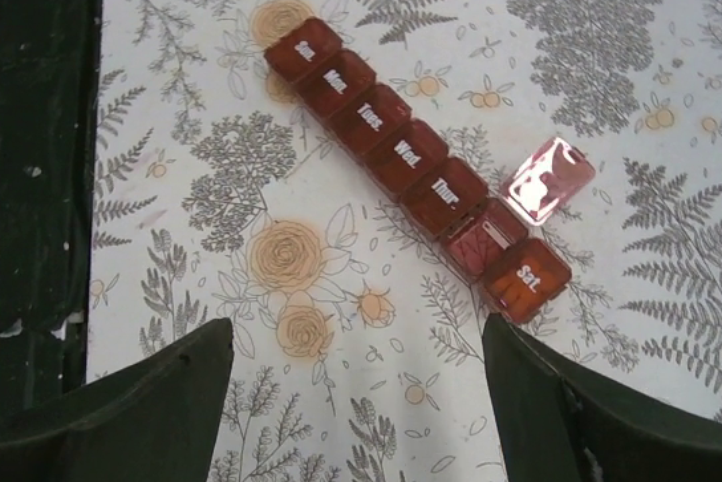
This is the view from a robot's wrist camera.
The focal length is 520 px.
Operator check: the dark red pill-organizer strip at [478, 226] left or right of TCP? Right
Guess how far the dark red pill-organizer strip at [478, 226] is from the lens. A rough figure will do. Write numbers in words. Twenty-five centimetres
